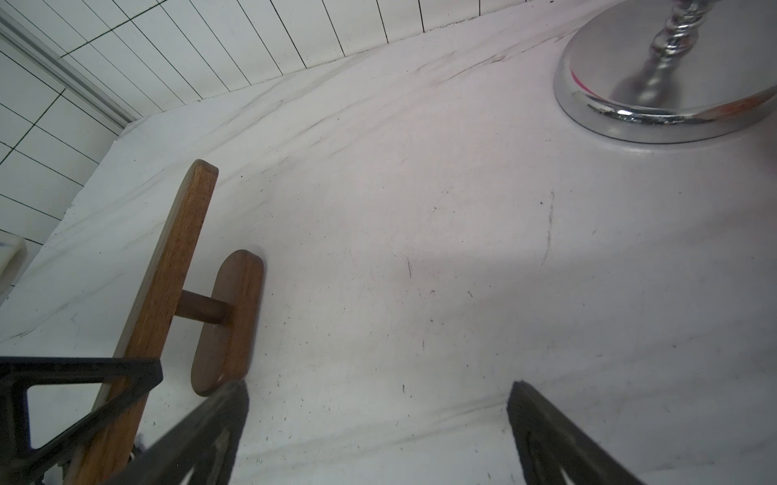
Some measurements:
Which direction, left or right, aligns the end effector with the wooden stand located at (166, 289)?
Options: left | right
left
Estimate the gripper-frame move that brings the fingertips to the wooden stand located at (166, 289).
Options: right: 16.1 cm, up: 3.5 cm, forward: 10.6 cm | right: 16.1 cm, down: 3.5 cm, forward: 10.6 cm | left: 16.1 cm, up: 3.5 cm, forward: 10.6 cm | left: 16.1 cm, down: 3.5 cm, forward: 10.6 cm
left: 16.1 cm, down: 3.5 cm, forward: 10.6 cm
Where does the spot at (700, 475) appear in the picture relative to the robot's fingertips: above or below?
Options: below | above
below
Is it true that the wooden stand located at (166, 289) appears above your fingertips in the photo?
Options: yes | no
yes
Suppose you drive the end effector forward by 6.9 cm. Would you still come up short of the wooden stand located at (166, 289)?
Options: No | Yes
Yes
